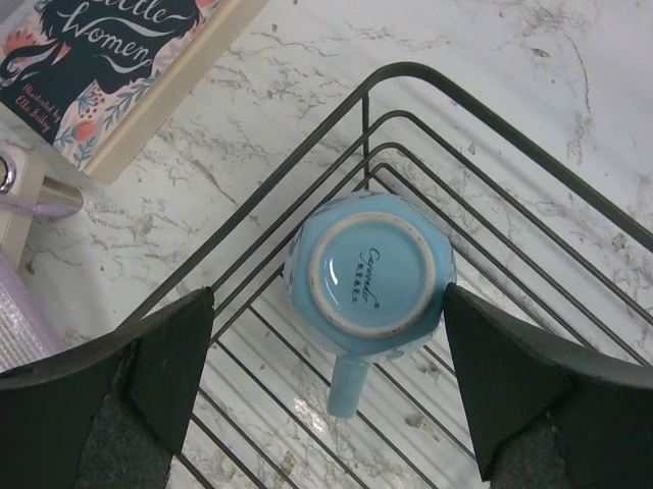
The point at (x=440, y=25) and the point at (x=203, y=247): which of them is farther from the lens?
the point at (x=440, y=25)
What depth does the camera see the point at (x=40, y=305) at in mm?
~292 mm
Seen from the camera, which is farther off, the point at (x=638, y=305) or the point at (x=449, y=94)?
the point at (x=638, y=305)
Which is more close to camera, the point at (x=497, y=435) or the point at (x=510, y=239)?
the point at (x=497, y=435)
